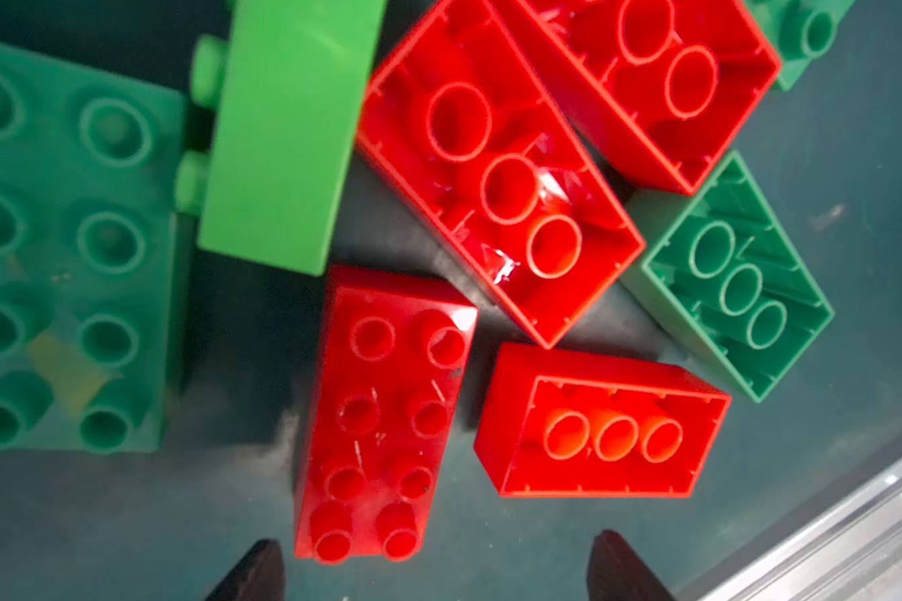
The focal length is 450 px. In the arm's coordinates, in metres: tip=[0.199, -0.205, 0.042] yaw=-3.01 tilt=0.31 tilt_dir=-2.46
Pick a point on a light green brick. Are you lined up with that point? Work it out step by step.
Light green brick: pixel (298, 67)
Spot straight below the gripper: (415, 503)
Gap right in the image ≈ -0.020 m
Gap up in the image ≈ 0.085 m
Image right, in the arm's axes = (cos(yaw), sin(yaw)) = (cos(-3.01), sin(-3.01)) = (-0.991, -0.131)
Image up, in the arm's axes = (-sin(yaw), cos(yaw)) = (0.131, -0.991)
Move = gap right × image right + gap up × image up = -0.020 × (-0.991, -0.131) + 0.085 × (0.131, -0.991) = (0.031, -0.082) m
Goal = tip + move = (0.199, -0.205) + (0.031, -0.082) = (0.230, -0.287) m
Length of the move = √(0.031² + (-0.082)²) = 0.088 m
Lined up (within 0.02 m)? 0.088 ≥ 0.02, so no
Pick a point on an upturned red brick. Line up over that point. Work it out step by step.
Upturned red brick: pixel (604, 420)
Spot straight below the gripper: (415, 503)
Gap right in the image ≈ 0.051 m
Gap up in the image ≈ 0.011 m
Image right, in the arm's axes = (cos(yaw), sin(yaw)) = (cos(-3.01), sin(-3.01)) = (-0.991, -0.131)
Image up, in the arm's axes = (-sin(yaw), cos(yaw)) = (0.131, -0.991)
Move = gap right × image right + gap up × image up = 0.051 × (-0.991, -0.131) + 0.011 × (0.131, -0.991) = (-0.049, -0.018) m
Goal = tip + move = (0.199, -0.205) + (-0.049, -0.018) = (0.150, -0.223) m
Length of the move = √((-0.049)² + (-0.018)²) = 0.052 m
Lined up already (within 0.02 m)? 0.052 ≥ 0.02, so no
